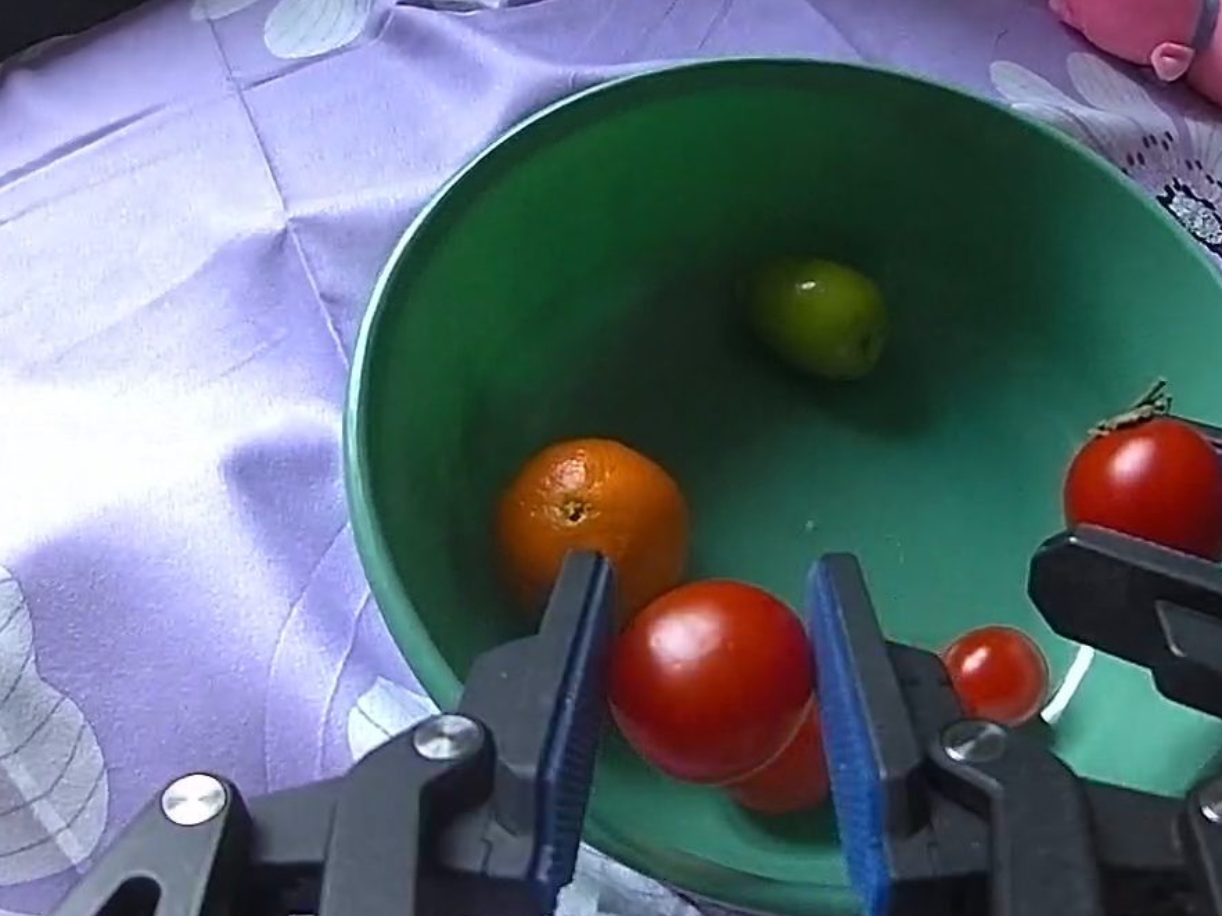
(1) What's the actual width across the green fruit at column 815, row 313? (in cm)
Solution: ~4.1 centimeters
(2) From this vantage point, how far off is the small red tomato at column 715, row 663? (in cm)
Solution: ~10.4 centimeters
